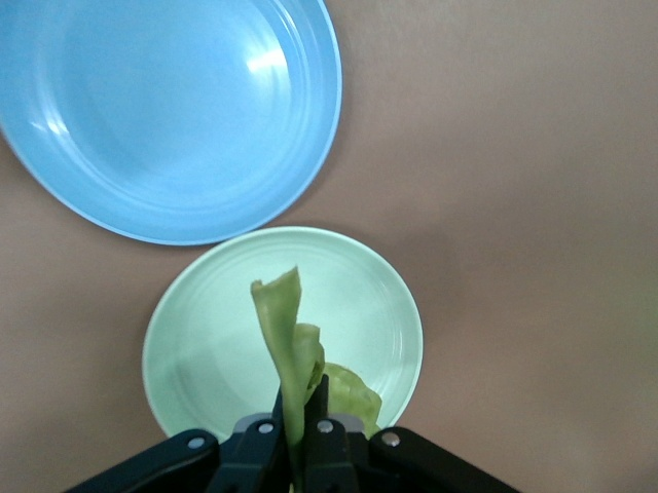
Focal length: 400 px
- How much distance separates the camera from the surface at (467, 126), in millimetres?
- The depth is 296 mm.
- Would you say the mint plate @ (206, 339) is behind the green lettuce @ (292, 344), depth-wise, from the camera's view? (yes/no)
- Yes.
- please estimate depth for the surface at (372, 281)
(in millimetres)
- Roughly 286 mm.
- Of the surface at (215, 254) and the surface at (627, 334), which sits deeper in the scene?
- The surface at (627, 334), by depth.
- If I drew a straight line from the mint plate @ (206, 339) to the green lettuce @ (292, 344), how long would it be, in millimetres?
- About 171 mm.
